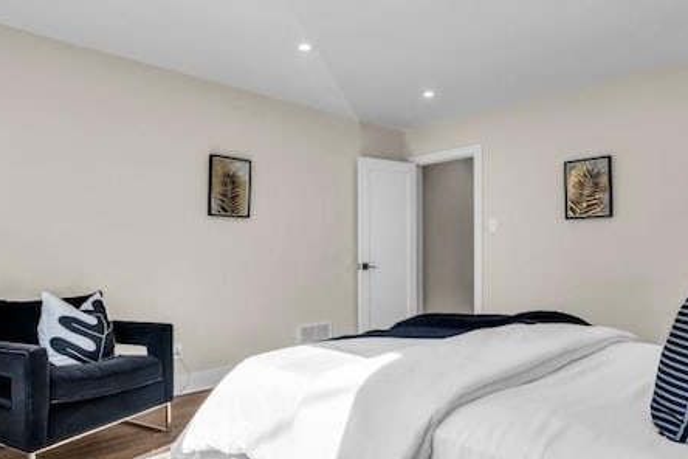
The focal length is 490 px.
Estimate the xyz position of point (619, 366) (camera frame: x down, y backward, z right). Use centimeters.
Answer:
(47, -164, 95)

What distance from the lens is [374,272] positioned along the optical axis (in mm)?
4934

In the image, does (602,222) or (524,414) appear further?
(602,222)

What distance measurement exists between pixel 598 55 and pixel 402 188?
7.49 feet

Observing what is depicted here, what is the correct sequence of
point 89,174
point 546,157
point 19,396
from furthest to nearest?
point 546,157 → point 89,174 → point 19,396

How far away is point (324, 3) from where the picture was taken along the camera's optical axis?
107 inches

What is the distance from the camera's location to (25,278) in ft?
9.83

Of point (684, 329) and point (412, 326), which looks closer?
point (684, 329)

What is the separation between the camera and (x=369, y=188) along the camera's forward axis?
4.93 meters

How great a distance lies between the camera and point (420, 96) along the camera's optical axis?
4236 millimetres

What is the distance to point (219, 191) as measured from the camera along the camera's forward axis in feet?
12.8

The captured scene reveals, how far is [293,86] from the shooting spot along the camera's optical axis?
399 centimetres

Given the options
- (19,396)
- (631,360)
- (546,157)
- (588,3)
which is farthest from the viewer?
(546,157)

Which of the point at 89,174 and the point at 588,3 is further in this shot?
the point at 89,174

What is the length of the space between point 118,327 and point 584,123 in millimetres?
3716

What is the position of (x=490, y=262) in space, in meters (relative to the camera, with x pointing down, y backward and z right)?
(0.31, -4.51, 1.36)

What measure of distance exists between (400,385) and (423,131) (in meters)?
4.28

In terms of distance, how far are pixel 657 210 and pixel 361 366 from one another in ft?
10.2

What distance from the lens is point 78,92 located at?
10.7ft

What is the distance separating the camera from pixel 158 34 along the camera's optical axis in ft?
10.2

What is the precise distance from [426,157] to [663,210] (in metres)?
2.30

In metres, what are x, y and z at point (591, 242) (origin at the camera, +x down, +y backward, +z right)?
(0.11, -3.85, 1.97)

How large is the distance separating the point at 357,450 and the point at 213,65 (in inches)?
123
